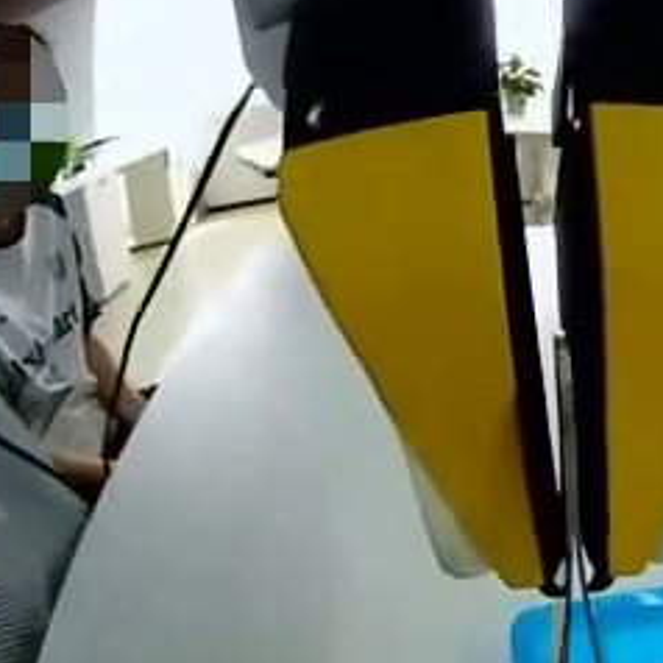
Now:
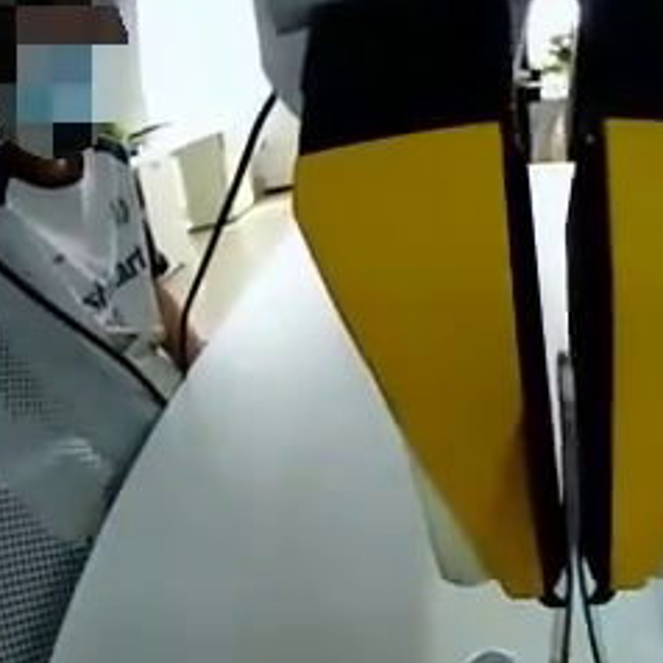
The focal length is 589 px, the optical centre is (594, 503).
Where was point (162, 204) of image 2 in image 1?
[108, 224]
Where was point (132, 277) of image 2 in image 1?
[67, 332]
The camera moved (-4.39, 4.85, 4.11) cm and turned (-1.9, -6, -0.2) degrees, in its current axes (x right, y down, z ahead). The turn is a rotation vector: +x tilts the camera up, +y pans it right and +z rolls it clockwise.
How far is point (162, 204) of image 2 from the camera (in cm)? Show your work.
Same point in image 1: (108, 224)
Lens distortion: too large to triangulate
Depth by eye ≈ 238.1 cm
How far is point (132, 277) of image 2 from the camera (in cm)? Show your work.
Same point in image 1: (67, 332)
Lens distortion: too large to triangulate
Depth by eye ≈ 59.3 cm
